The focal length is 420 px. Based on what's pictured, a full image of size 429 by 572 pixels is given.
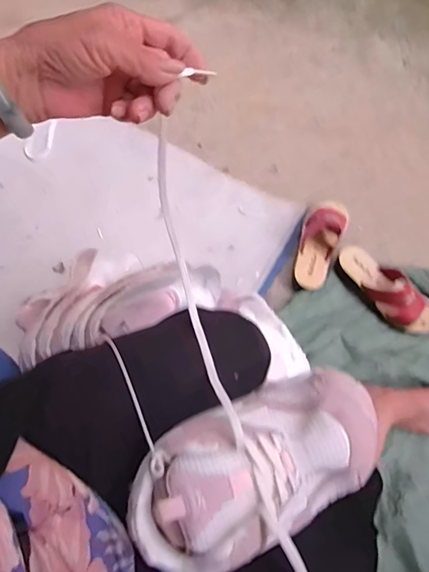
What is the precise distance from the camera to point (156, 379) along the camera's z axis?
0.439 metres

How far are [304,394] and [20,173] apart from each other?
0.846 m

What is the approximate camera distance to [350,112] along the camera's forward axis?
1.072 metres

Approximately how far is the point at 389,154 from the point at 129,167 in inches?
25.30

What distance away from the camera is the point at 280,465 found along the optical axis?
38.8cm

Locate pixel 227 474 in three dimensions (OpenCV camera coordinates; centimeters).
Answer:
(1.1, 16.4, 37.2)

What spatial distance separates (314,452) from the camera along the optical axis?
1.289 feet

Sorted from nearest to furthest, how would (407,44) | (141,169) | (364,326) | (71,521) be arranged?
(71,521) < (364,326) < (141,169) < (407,44)

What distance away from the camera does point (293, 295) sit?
86.4cm

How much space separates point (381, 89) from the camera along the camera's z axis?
110.4cm

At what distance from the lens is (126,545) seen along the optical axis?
38.0 cm

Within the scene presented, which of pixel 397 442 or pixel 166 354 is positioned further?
pixel 397 442

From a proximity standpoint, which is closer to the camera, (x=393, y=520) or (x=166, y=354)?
(x=166, y=354)

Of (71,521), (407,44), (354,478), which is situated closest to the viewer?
(71,521)

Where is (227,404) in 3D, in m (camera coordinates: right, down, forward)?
(0.011, 0.111, 0.398)

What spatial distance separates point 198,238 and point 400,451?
56.5cm

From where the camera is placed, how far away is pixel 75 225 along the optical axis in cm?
93.9

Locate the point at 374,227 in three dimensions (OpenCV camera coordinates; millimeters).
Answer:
(374, -140, 1005)

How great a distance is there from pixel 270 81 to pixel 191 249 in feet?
1.731

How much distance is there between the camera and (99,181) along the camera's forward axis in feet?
3.213

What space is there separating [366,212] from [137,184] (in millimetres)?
551

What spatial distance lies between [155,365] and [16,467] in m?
0.164

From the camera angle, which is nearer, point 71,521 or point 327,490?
point 71,521
